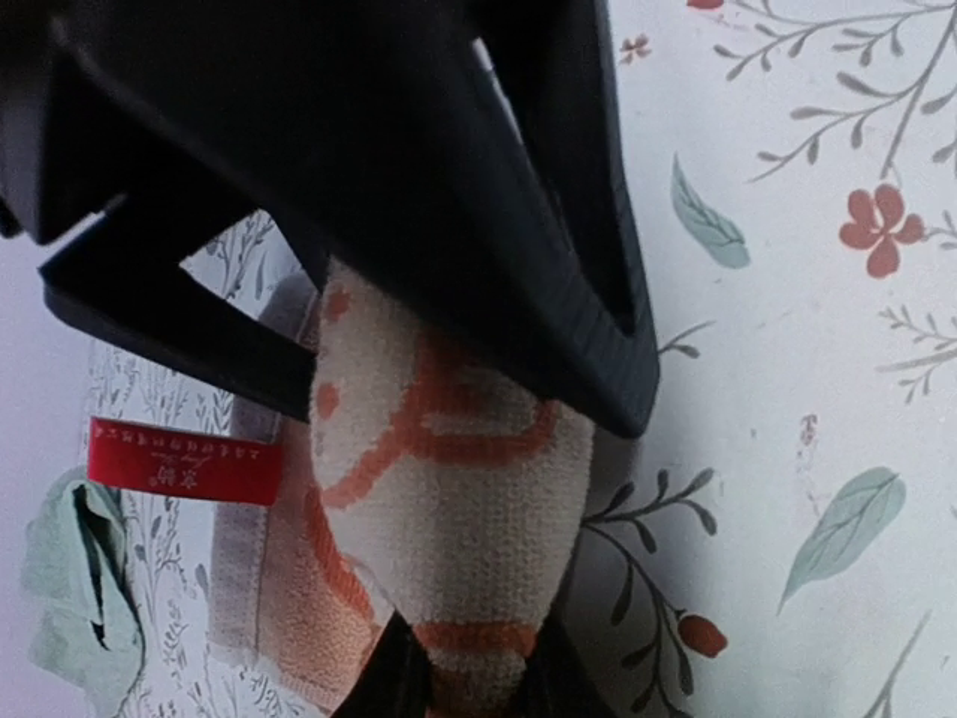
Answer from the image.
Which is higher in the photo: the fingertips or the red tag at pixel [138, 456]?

the red tag at pixel [138, 456]

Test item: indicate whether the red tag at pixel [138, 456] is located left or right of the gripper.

left

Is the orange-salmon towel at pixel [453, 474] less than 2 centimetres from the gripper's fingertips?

no

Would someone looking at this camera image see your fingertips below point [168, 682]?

no

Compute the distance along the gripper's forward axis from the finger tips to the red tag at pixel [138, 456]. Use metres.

0.013 metres

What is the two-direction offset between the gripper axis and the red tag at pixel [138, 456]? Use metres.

left: 0.075 metres, up: 0.025 metres

